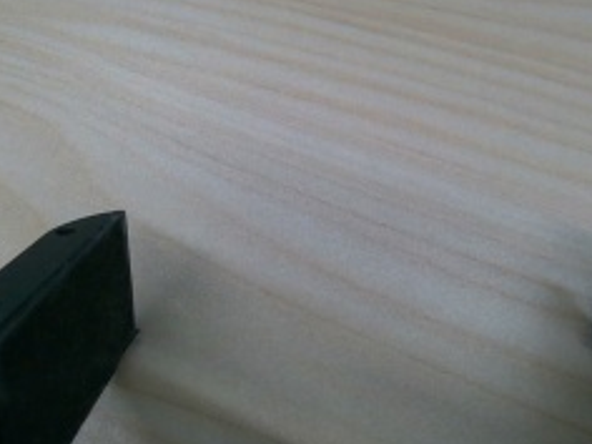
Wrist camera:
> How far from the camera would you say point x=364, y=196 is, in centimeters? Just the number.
11.2
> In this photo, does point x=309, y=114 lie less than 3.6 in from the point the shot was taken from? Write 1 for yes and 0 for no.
0
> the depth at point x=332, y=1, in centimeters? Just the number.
13.7
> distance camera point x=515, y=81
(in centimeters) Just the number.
12.5
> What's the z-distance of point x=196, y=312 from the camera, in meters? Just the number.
0.102
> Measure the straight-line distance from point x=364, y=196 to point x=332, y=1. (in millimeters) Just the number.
58
